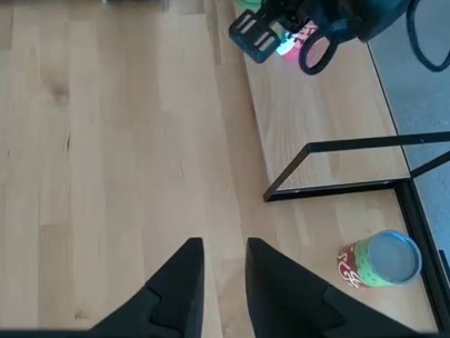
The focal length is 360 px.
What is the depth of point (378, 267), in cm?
42.3
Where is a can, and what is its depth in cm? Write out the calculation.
Location: (379, 261)
Opposite edges: (376, 234), (382, 286)
Apparent size = sqrt((382 - 376)^2 + (286 - 234)^2) = 52 px
Real size: about 6.1 cm
Distance from the camera = focal length * real size / apparent size = 360 * 6.1 / 52 = 42.2 cm
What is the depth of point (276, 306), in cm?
7.5
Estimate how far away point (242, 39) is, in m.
0.413
